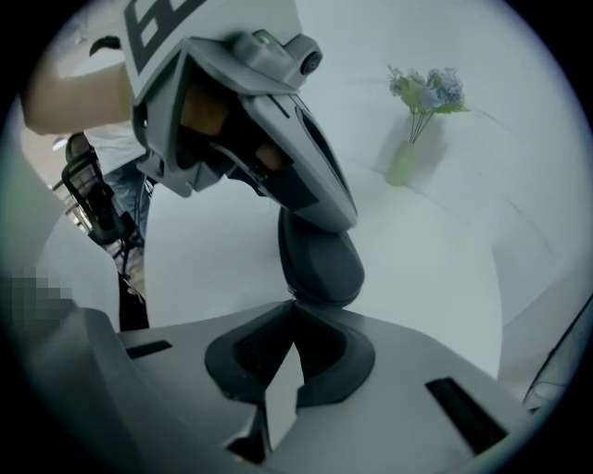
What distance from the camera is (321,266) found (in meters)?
0.110

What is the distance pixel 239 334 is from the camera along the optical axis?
43 mm

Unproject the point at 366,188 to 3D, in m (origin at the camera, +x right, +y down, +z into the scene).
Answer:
(0.168, -0.109, 0.306)

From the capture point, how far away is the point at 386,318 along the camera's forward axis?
0.371 ft

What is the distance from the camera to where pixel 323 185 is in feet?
0.264

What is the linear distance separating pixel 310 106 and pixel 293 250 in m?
0.647

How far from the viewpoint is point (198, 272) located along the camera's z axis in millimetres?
134

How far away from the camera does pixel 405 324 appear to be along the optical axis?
0.107 meters

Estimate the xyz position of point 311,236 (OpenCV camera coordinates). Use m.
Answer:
(0.013, 0.002, 0.116)

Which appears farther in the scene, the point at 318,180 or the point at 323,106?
the point at 323,106

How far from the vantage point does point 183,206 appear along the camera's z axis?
0.214m

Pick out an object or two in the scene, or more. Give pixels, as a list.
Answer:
- dark grey oval glasses case (321, 259)

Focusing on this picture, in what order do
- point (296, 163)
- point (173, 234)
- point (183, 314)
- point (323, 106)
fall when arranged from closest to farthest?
point (296, 163) → point (183, 314) → point (173, 234) → point (323, 106)

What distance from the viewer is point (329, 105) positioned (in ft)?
1.323

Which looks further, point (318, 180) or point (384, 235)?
point (384, 235)

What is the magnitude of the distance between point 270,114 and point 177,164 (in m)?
0.058

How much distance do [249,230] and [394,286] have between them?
196 mm

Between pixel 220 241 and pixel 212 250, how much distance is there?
0.016 meters
